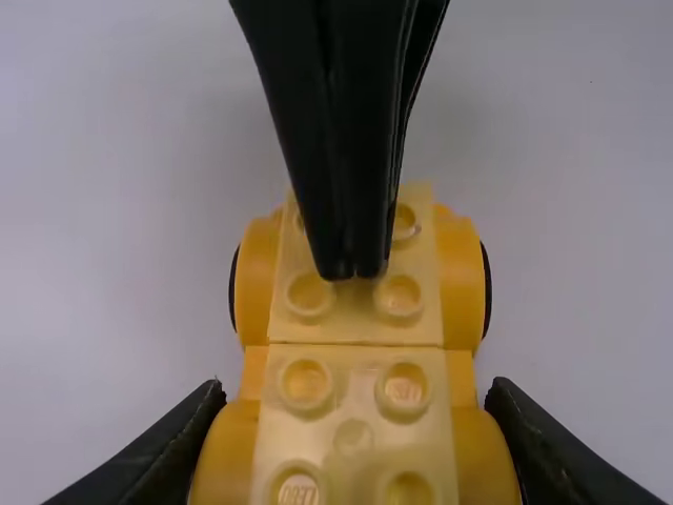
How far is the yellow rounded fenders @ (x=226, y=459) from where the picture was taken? 67 mm
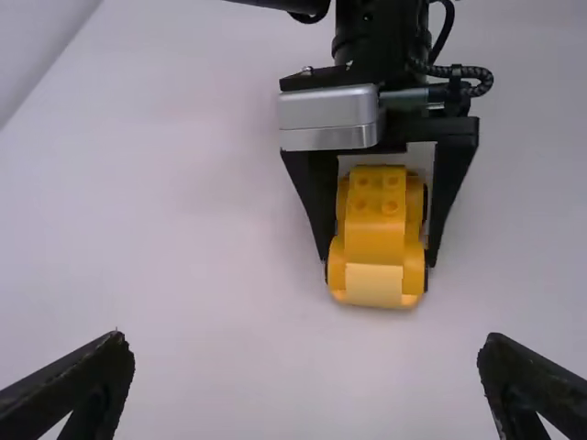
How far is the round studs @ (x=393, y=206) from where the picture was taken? 194 mm
